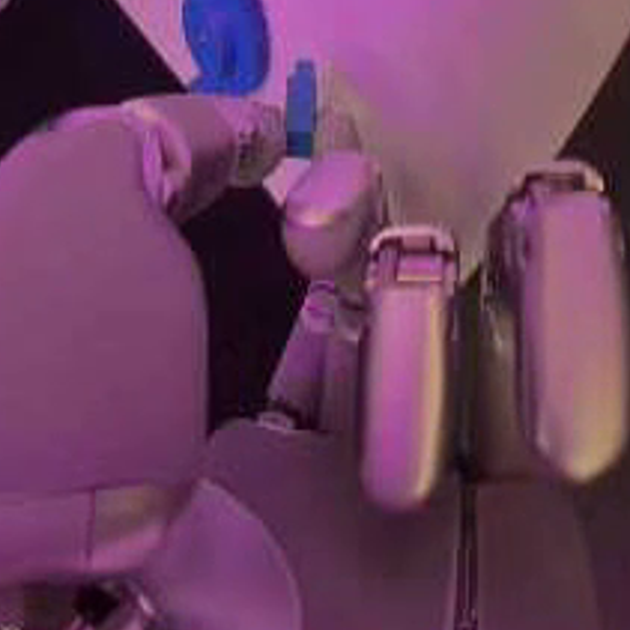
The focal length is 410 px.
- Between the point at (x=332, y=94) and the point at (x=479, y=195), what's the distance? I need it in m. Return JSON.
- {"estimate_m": 0.079}
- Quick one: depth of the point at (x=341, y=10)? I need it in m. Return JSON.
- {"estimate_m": 0.145}
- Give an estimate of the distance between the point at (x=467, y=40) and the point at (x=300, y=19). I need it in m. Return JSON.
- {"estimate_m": 0.086}
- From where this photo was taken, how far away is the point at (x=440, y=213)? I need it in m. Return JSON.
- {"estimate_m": 0.170}
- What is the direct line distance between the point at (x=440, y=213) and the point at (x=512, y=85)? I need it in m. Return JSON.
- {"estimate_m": 0.062}
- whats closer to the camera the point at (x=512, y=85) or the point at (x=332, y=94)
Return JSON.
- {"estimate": "point at (x=512, y=85)"}
